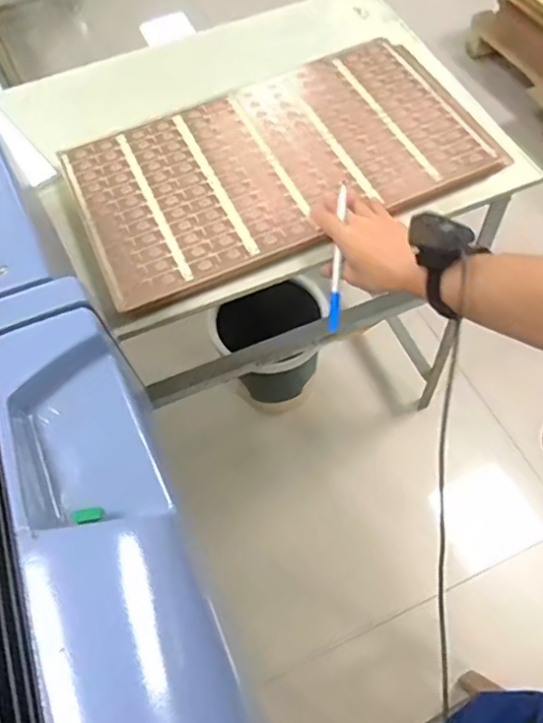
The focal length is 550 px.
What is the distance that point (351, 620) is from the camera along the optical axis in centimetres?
111.8

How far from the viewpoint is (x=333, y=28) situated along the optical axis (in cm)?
91.4

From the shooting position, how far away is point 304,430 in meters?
1.310

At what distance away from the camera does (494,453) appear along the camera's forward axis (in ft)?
4.289

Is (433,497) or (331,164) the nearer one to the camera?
(331,164)

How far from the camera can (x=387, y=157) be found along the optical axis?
0.729 meters

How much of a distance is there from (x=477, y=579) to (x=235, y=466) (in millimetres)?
527

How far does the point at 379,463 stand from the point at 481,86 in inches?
53.06

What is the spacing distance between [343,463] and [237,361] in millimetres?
569

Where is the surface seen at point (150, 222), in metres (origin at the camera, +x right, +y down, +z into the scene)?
(-0.153, -0.175, 0.702)

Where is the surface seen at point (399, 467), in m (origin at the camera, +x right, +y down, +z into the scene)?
(0.311, 0.258, 1.327)

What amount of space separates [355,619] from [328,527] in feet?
0.635

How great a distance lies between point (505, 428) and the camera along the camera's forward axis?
129.7 cm

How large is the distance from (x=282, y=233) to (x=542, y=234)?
3.459 feet

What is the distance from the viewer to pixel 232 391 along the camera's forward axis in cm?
127.6

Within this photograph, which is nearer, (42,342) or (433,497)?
(42,342)

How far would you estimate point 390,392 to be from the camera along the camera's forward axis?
1.404m

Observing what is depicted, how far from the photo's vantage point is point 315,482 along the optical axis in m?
1.262

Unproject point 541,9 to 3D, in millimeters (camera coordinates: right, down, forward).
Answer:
(761, -990, 1587)

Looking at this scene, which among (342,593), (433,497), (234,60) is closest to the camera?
(234,60)

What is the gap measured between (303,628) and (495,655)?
362mm

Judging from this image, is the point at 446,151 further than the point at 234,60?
No

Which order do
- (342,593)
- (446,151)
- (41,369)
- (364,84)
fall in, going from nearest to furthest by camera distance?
(41,369), (446,151), (364,84), (342,593)
